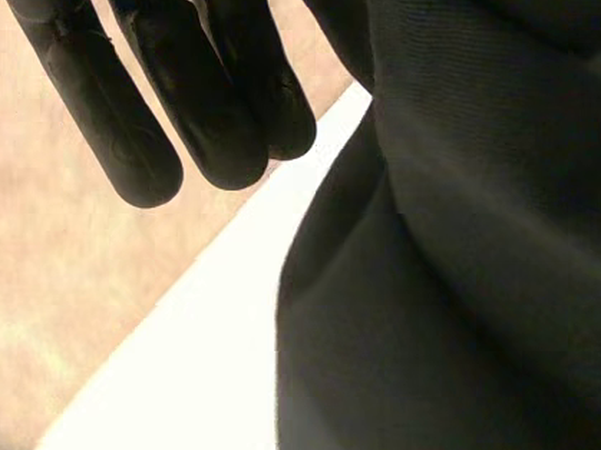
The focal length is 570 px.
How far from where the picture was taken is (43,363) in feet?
2.46

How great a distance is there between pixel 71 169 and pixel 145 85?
5.75 inches

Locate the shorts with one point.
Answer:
(521,275)

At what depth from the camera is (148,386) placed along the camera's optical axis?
0.65m

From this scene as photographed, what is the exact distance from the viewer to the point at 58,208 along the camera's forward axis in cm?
71.7

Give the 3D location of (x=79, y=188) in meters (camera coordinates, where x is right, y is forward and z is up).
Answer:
(-0.286, 0.722, 0.048)

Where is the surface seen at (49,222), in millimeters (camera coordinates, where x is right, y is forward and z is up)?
(-322, 717, 3)

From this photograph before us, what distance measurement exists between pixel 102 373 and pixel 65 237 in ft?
0.63

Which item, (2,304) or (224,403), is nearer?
(224,403)

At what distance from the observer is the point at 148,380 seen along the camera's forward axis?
2.144ft

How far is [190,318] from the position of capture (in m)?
0.69

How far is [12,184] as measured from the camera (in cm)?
69.1

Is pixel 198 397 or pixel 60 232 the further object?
pixel 60 232

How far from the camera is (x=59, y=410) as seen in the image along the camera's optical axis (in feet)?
2.53

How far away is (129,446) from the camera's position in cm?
58.1

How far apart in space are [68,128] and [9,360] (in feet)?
1.02

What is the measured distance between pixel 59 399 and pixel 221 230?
31.5 cm

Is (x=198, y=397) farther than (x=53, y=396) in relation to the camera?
No
